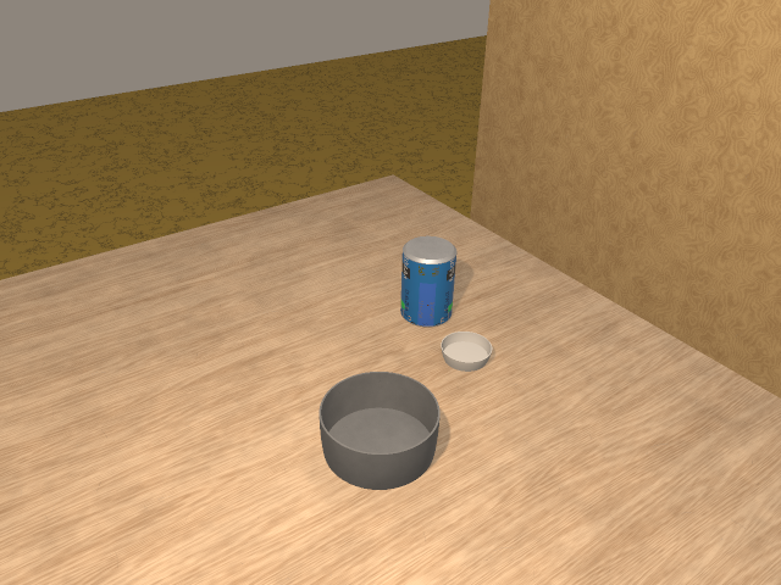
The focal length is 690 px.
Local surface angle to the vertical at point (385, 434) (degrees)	90°
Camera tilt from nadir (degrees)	57°
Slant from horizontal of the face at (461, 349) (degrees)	0°
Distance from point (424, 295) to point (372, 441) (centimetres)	23.8 cm
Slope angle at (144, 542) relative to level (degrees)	0°
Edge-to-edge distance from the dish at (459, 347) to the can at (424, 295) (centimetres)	4.1 cm
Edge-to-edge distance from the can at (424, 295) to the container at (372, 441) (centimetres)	16.9 cm
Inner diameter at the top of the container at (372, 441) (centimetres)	12.6 cm
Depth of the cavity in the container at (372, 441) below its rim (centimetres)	5.2 cm
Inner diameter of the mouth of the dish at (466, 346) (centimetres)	6.5 cm
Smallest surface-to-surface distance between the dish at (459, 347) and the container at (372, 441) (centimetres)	10.0 cm
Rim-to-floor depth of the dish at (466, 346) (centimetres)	1.4 cm
